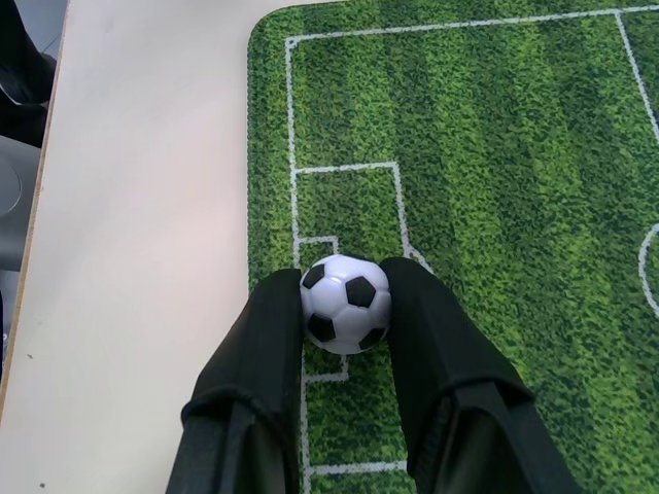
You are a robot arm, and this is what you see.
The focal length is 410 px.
> From this vantage point, how far off is the spot at 547,396? Measure in inches. Use a full sentence.
Looking through the camera, the spot at 547,396 is about 3.8 inches away.
> Which one is less deep in the scene, the spot at 270,90 or the spot at 567,424? Use a full sentence.
Comparing how far the spot at 270,90 and the spot at 567,424 are from the camera, the nearer is the spot at 567,424.
> Of the spot at 258,332 and the spot at 393,161, which one is farther from the camera? Use a full sentence.
Depth comparison of the spot at 393,161 and the spot at 258,332: the farther is the spot at 393,161.
> Give me the depth of the spot at 111,227. Measure in inches. Use a full sentence.
Seen from the camera, the spot at 111,227 lies at a depth of 4.6 inches.
> What's the range from the camera to the spot at 268,220? Measure in inches. Use a full sentence.
The estimated depth of the spot at 268,220 from the camera is 4.5 inches.
